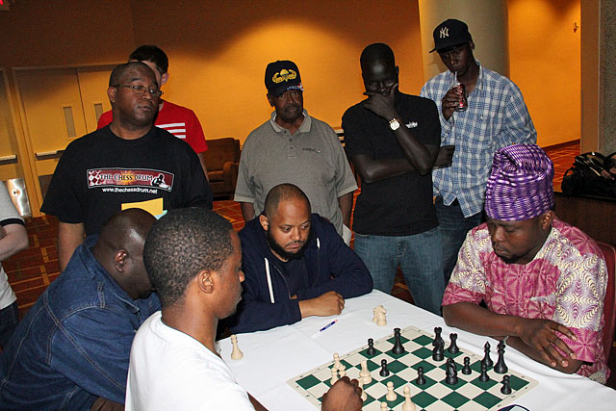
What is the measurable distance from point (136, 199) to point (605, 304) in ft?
7.01

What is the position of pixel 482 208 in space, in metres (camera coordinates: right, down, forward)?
(1.05, 0.02, 2.97)

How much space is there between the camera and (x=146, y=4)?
31.7 ft

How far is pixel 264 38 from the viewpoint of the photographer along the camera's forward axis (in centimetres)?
1055

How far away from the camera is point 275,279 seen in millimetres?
2527

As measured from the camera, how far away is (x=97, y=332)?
5.43 feet

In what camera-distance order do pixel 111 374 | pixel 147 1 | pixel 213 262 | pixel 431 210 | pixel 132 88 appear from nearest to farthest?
pixel 213 262
pixel 111 374
pixel 132 88
pixel 431 210
pixel 147 1

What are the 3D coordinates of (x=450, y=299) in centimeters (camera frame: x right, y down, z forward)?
(61, 40, 211)

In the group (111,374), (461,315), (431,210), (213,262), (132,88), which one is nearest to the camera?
(213,262)

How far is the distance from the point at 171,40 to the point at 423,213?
8400 mm

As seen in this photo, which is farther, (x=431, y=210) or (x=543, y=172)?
(x=431, y=210)

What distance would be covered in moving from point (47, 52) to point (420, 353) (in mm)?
9493

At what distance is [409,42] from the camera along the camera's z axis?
12.1 m

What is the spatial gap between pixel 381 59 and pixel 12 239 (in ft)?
6.99

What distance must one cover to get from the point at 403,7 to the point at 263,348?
11.4 meters

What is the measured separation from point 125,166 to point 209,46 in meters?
8.31

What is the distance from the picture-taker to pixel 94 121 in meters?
9.77

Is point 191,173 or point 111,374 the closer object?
point 111,374

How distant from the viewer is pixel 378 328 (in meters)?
2.15

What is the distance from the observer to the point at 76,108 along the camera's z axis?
376 inches

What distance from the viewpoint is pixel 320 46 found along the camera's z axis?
1110 centimetres

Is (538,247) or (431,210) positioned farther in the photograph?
(431,210)

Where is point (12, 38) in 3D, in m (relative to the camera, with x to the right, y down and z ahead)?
(-5.23, -2.95, 8.73)
